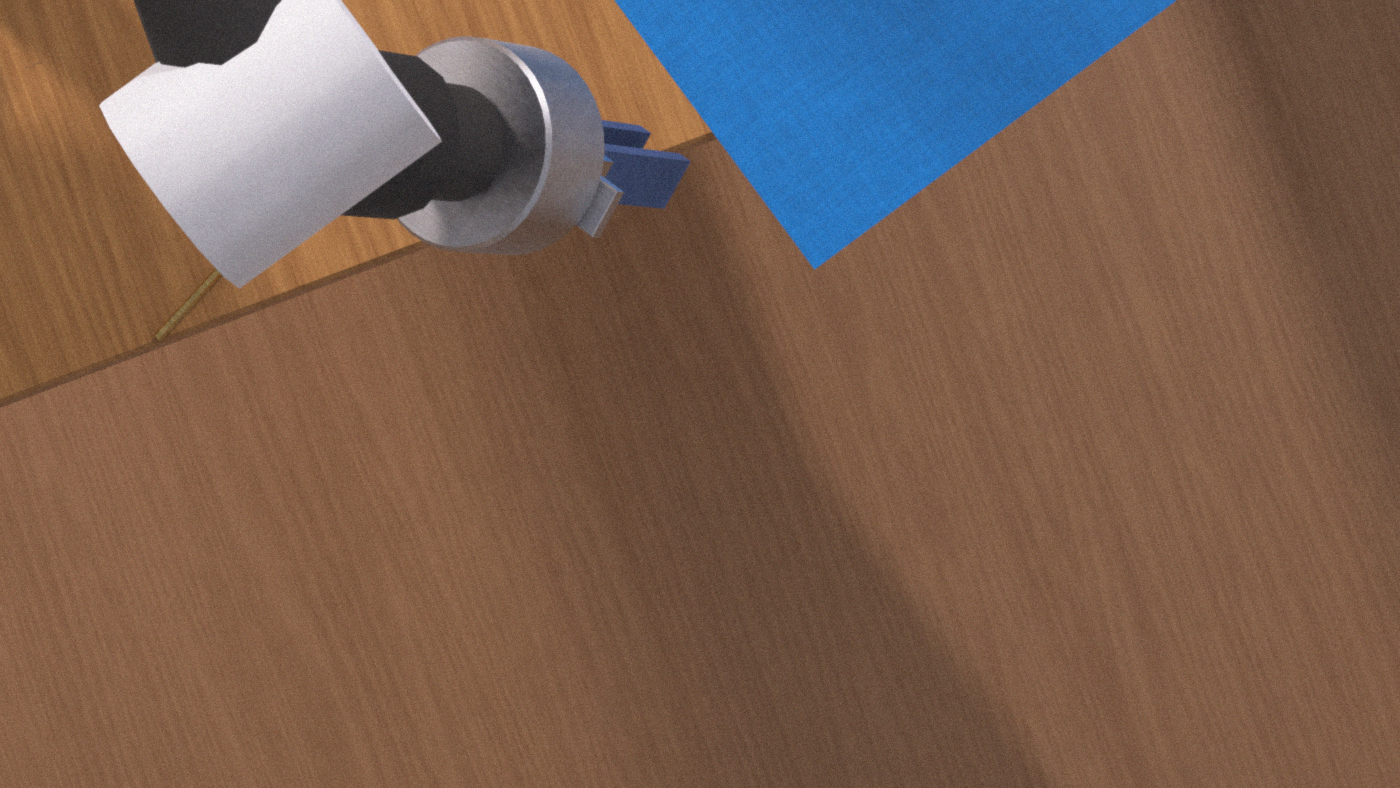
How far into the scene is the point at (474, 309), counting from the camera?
2.08 m
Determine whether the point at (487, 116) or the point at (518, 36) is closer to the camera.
The point at (487, 116)
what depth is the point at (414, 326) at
2.08 m
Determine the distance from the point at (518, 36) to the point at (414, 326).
0.75 m
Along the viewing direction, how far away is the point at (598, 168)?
1.11 m
